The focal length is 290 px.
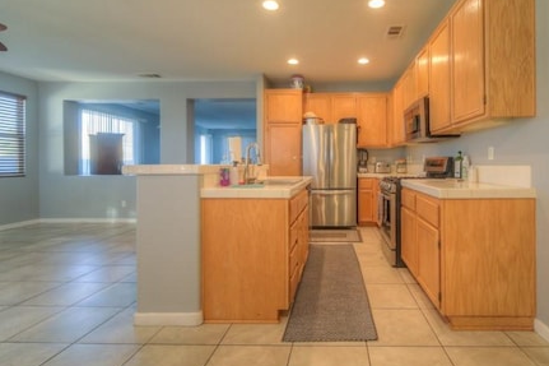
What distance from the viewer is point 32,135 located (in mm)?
6164

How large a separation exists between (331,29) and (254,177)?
6.27 feet

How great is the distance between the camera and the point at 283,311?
2189mm

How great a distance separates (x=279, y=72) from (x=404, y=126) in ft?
7.62

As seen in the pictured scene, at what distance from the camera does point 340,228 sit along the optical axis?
4782 millimetres

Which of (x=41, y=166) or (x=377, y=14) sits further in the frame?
(x=41, y=166)

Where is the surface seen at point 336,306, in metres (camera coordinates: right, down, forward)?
(0.49, 0.91, 2.19)

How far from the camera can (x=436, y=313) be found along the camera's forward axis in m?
1.97

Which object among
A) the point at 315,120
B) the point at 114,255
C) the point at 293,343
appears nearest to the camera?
the point at 293,343

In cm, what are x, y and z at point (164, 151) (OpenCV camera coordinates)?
(-191, -61, 582)

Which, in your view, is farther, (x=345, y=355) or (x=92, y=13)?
(x=92, y=13)

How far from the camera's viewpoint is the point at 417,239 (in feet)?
7.57

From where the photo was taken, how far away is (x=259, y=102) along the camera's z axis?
5128 millimetres

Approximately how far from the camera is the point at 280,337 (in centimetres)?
188

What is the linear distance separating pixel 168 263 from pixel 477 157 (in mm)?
2575

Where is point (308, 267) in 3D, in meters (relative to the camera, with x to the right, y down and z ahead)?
(0.40, 0.86, 3.08)

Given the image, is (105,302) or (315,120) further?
(315,120)

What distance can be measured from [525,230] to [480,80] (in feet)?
3.23

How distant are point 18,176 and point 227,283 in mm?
5636

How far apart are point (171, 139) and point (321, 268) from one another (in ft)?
13.1

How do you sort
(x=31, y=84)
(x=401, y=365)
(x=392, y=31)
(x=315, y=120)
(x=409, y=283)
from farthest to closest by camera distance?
(x=31, y=84) > (x=315, y=120) > (x=392, y=31) > (x=409, y=283) > (x=401, y=365)

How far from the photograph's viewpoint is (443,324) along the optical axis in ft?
5.97

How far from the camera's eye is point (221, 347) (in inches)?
72.4
